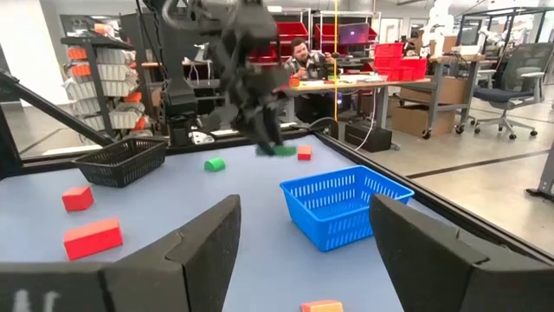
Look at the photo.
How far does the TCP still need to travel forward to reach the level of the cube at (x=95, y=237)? About 19.3 cm.
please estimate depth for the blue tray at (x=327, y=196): About 43.5 cm.
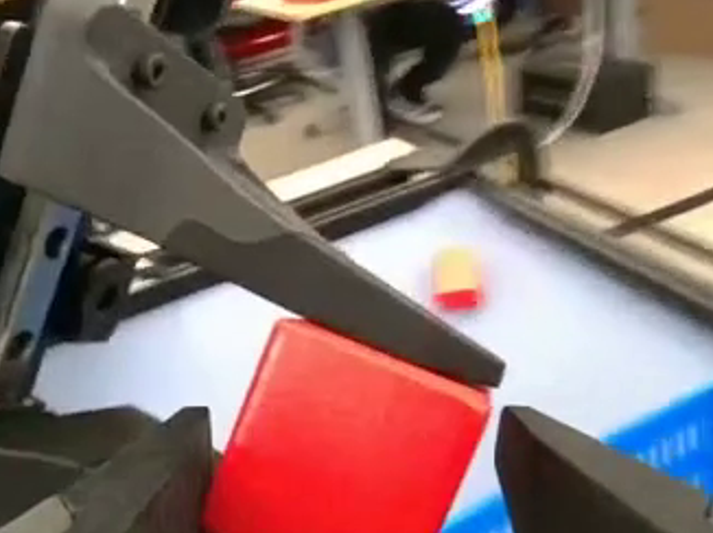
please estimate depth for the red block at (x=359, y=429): About 9.8 cm.
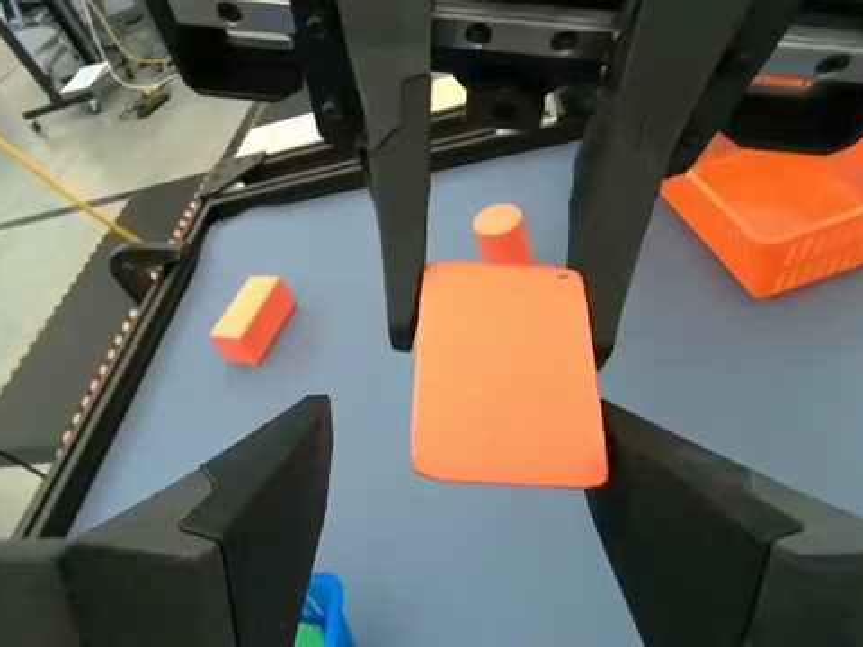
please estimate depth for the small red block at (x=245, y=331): About 40.0 cm.
